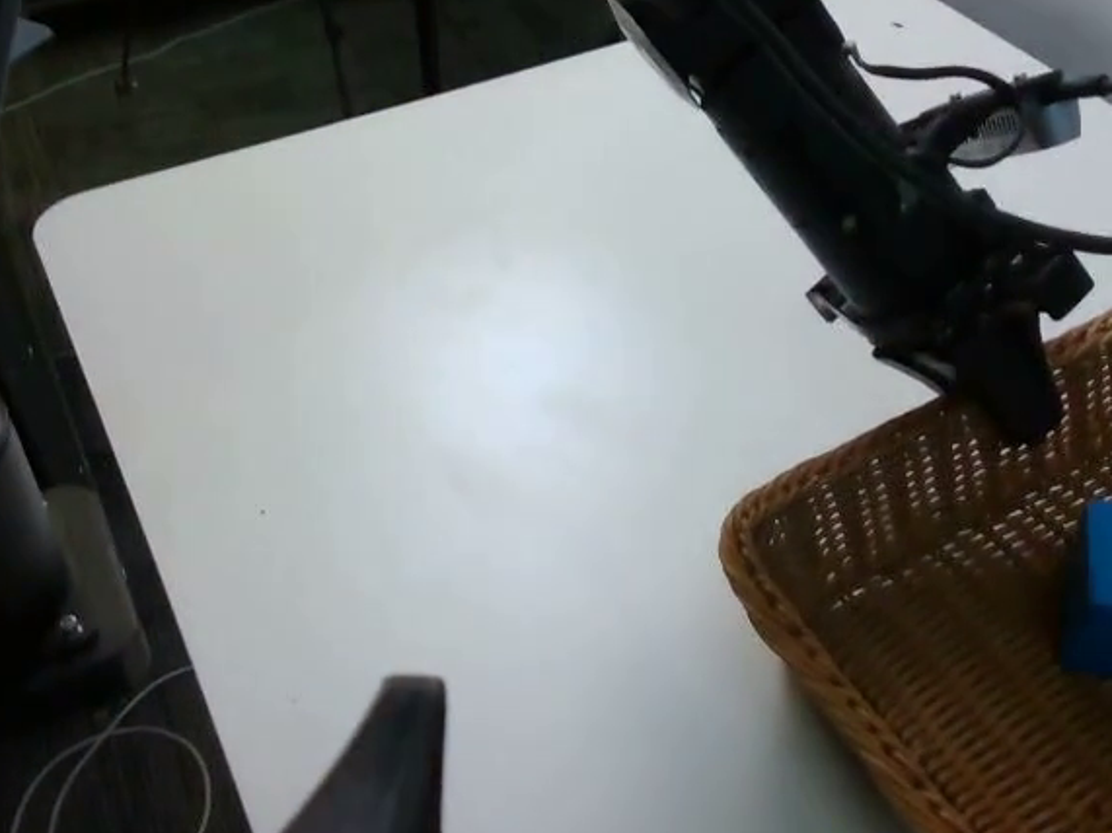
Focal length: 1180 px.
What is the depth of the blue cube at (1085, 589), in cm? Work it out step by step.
Actual size: about 6.8 cm
Edge pixels: (1085, 508), (1085, 672)
Apparent size = 672 - 508 = 164 px
Distance from the camera = focal length * actual size / apparent size = 1180 * 6.8 / 164 = 48.9 cm
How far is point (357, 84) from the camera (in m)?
2.366
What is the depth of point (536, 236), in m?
0.730
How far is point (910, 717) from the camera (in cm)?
49.1
